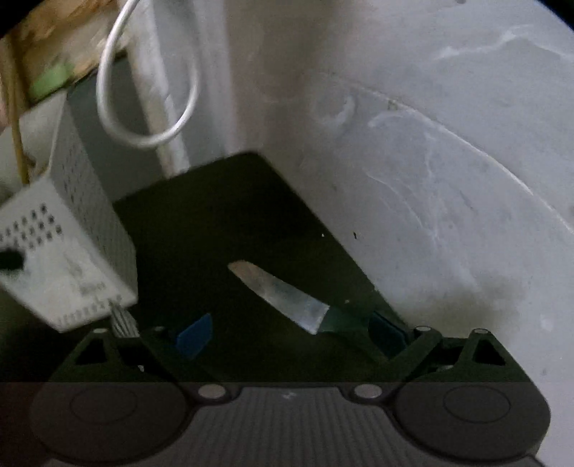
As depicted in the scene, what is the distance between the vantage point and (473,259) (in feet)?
0.488

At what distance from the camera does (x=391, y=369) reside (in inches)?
2.67

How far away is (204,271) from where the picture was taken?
0.217 meters

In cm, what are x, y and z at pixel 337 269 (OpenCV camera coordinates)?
(4.0, 1.6, 22.0)

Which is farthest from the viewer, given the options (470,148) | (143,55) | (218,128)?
(218,128)

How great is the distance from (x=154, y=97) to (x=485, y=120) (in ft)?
1.843

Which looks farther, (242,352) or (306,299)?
(306,299)

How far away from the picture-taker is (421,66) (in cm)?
12.0

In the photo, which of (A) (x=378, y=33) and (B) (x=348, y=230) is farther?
(B) (x=348, y=230)

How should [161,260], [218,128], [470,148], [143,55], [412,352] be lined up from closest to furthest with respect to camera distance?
1. [412,352]
2. [470,148]
3. [161,260]
4. [143,55]
5. [218,128]

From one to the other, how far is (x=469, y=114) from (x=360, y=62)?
9.6 cm

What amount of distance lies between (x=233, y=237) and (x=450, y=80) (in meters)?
0.212

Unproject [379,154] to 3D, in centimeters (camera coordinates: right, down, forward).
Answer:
(7.1, -7.5, 19.4)

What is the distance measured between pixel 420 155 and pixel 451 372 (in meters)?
0.146

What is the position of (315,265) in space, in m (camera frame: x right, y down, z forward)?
(0.021, 0.013, 0.222)

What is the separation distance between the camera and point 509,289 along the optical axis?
12.5 cm

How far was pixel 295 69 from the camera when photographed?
9.18 inches

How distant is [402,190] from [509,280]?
104mm

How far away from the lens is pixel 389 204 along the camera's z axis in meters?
0.208

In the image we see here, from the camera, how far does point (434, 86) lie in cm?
12.0

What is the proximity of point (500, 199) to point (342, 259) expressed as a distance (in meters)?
0.140

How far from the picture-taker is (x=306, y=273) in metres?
0.216

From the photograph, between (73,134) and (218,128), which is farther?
(218,128)
